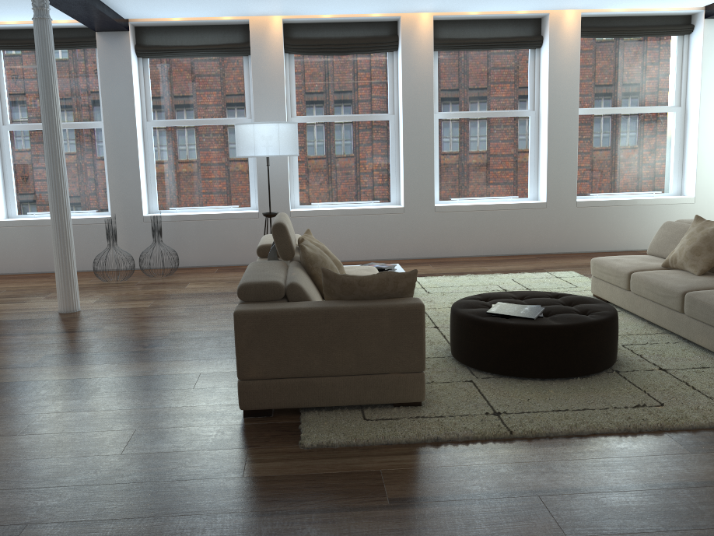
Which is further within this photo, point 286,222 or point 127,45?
point 127,45

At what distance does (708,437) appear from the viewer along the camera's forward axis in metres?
3.30

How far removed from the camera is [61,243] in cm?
618

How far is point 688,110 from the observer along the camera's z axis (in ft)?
29.9

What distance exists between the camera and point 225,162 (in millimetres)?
8848

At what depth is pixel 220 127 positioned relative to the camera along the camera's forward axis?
8.77 metres

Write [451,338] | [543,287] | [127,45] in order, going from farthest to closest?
1. [127,45]
2. [543,287]
3. [451,338]

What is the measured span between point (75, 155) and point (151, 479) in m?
6.73

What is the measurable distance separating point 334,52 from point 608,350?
579 cm

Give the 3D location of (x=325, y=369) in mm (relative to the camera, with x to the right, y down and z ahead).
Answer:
(-166, 531, 3626)

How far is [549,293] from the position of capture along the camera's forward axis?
4.91m

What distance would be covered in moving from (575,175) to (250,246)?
4.25 m

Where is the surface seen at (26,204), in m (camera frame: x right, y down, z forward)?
(-4.24, -0.82, 8.74)

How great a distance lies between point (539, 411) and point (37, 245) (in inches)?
276

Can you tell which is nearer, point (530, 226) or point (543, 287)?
point (543, 287)

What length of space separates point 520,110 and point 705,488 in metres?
6.96

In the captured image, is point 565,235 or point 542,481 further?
point 565,235

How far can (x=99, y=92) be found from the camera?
863cm

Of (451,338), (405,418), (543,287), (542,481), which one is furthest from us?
(543,287)

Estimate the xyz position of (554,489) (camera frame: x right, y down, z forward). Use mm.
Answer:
(799, 899, 2824)

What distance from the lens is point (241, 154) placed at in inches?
293

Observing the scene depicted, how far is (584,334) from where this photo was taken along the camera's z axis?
405 centimetres

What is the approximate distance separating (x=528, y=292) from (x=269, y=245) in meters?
1.96
